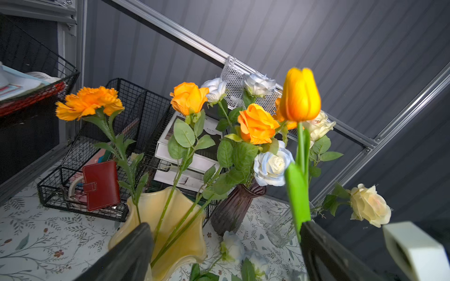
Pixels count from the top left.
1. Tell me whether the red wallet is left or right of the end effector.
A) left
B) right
A) left
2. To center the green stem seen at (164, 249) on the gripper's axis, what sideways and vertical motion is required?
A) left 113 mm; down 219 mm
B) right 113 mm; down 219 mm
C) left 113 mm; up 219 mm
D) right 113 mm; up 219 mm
A) left 113 mm; down 219 mm
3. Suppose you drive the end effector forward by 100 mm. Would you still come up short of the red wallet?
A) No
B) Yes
B) Yes
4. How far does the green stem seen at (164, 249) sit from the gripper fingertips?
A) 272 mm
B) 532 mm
A) 272 mm
